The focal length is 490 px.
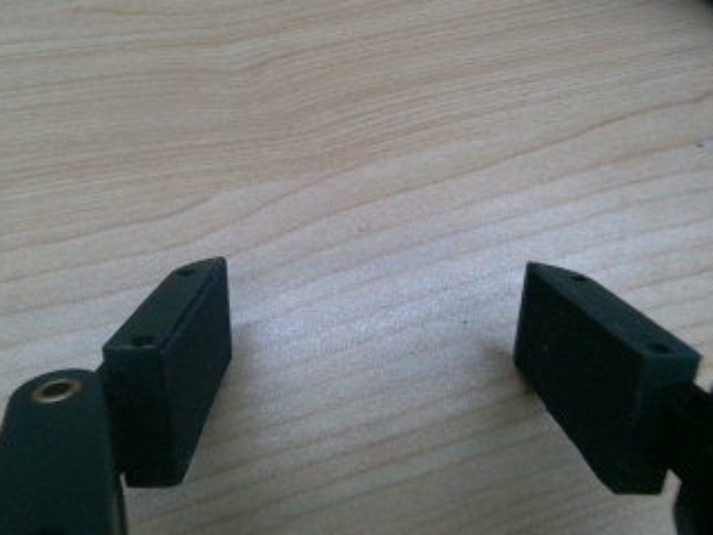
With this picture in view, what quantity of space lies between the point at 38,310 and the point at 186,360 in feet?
0.200

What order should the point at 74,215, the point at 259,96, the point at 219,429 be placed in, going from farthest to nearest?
the point at 259,96 > the point at 74,215 > the point at 219,429

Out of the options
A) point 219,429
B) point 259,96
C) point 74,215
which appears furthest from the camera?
point 259,96

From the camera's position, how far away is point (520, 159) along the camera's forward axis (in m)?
0.141

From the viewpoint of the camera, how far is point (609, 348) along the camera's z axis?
68mm

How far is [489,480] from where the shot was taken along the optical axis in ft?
0.324

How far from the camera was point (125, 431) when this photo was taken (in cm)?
6.7

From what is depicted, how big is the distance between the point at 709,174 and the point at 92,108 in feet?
0.594

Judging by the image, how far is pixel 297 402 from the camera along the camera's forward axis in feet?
0.339

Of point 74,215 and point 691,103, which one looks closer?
point 74,215

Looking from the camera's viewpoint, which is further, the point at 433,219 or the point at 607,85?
the point at 607,85

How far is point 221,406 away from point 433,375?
0.153ft

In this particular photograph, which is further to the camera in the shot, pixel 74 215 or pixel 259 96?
pixel 259 96

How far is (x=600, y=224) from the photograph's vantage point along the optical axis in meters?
0.131

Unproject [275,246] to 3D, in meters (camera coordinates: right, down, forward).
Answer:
(-0.021, -0.005, 0.122)

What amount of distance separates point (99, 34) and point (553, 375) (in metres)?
0.172

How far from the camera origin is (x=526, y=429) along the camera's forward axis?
104 millimetres

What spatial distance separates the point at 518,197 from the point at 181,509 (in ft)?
0.362

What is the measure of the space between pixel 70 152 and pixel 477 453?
0.132m

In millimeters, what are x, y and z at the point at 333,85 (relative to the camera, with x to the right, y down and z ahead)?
(-8, -57, 152)

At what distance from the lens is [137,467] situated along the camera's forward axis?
0.068 m

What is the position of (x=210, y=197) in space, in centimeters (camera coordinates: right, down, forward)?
(-3.9, -1.9, 12.8)

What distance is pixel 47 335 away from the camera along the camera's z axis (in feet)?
0.349
